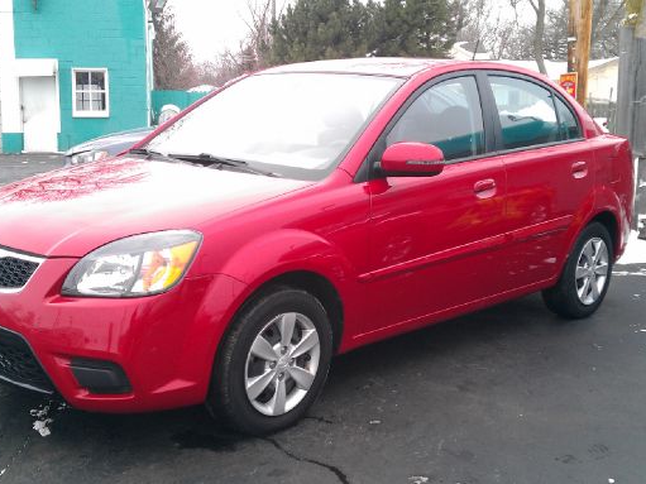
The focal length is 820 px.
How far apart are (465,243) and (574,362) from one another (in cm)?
101

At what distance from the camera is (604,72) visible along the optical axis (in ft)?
147

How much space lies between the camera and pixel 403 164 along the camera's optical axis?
3.82 metres

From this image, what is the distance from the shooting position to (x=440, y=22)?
2476 cm

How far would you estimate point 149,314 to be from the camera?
307 centimetres

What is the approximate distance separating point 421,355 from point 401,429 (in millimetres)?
1065

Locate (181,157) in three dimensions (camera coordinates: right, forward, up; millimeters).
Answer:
(-733, 4250, 439)

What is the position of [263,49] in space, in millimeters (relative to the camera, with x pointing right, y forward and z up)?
(-2509, 34703, 8108)

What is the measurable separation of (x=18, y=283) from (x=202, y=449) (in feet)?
3.31

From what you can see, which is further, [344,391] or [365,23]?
[365,23]

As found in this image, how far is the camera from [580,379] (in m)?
4.44

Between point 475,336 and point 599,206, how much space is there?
1.20 m

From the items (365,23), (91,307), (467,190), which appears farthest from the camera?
(365,23)

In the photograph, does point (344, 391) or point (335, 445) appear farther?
point (344, 391)

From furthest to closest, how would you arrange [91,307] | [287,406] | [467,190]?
[467,190] > [287,406] > [91,307]

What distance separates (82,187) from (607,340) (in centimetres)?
330

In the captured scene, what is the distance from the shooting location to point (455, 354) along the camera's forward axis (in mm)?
4768

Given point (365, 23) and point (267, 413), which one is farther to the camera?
point (365, 23)

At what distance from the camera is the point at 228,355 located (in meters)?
3.32

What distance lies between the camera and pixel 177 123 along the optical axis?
4.90 metres

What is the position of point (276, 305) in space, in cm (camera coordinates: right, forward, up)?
(-20, 345, -26)

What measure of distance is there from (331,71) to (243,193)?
135 cm

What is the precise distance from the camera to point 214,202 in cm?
345
